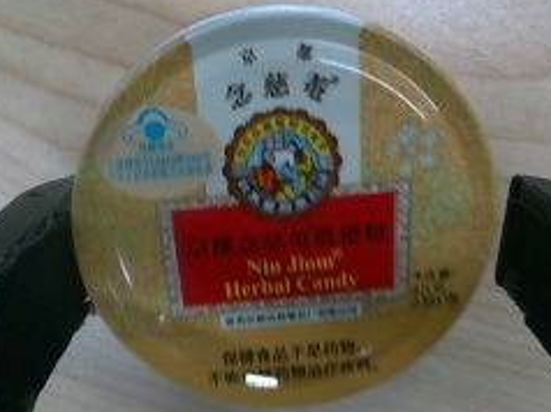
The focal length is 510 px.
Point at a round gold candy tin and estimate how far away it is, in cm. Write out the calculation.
Location: (283, 204)
Endpoints: (72, 206), (494, 206)
Apparent size = 494 - 72 = 422 px
Physical size: about 6.6 cm
Depth = focal length * physical size / apparent size = 510 * 6.6 / 422 = 8.0 cm
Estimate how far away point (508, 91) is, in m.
0.100
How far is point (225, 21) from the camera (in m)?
0.072
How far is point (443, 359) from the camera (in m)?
0.118
